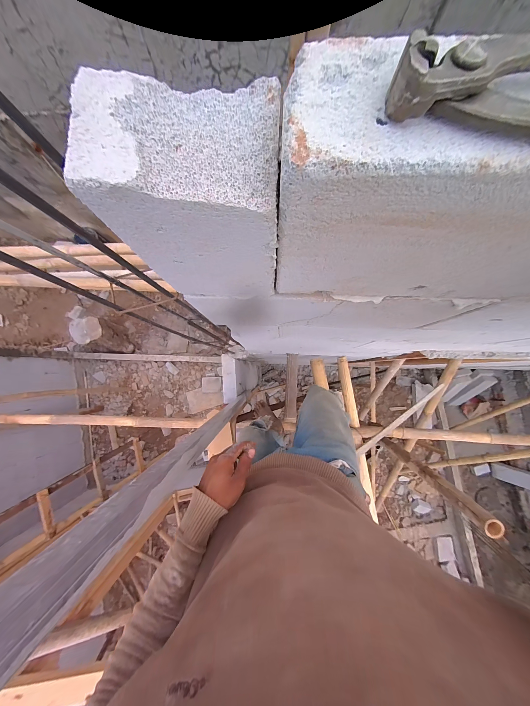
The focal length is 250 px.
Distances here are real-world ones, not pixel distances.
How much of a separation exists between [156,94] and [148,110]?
0.038 ft

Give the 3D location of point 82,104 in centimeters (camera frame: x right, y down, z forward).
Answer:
(-10.5, -14.3, 14.1)

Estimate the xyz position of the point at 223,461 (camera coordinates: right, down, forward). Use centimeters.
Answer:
(-7.0, 18.6, 41.9)

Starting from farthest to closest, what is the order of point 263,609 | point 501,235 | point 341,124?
point 263,609
point 501,235
point 341,124

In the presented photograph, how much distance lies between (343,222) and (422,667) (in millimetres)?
308

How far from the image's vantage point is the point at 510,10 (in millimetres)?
1167

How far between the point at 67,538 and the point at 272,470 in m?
0.342

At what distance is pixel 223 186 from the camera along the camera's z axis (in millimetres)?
148

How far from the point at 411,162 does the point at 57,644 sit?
1.411 metres

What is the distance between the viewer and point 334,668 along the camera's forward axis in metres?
0.171

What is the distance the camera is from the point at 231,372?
1.317m

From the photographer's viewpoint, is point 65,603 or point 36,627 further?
point 65,603

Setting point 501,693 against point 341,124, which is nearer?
point 341,124

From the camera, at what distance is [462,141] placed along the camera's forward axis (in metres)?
0.121

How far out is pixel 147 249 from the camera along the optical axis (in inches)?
8.34

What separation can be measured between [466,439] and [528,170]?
156.3cm

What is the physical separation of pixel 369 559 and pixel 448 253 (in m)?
0.297

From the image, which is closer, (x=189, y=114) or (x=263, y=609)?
(x=189, y=114)

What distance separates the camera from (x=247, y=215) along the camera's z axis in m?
0.159

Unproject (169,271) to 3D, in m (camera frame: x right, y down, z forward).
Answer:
(-0.102, -0.087, 0.262)

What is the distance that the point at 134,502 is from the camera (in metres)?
0.275

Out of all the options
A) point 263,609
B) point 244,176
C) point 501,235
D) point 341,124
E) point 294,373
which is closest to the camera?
point 341,124

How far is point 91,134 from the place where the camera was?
140 millimetres
